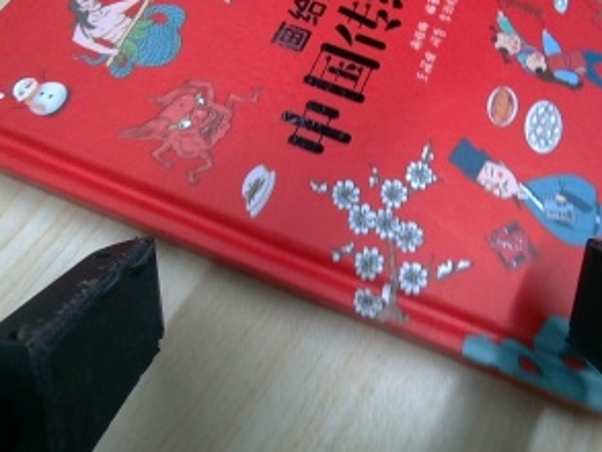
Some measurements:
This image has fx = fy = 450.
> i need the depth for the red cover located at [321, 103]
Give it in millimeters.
107 mm.
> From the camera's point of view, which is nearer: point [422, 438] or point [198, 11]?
Point [422, 438].
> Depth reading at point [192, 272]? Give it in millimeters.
108 mm.
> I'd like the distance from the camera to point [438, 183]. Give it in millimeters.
99 mm.
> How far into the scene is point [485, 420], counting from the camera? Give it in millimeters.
99 mm.
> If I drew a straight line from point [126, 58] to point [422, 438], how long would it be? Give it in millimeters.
114 mm.
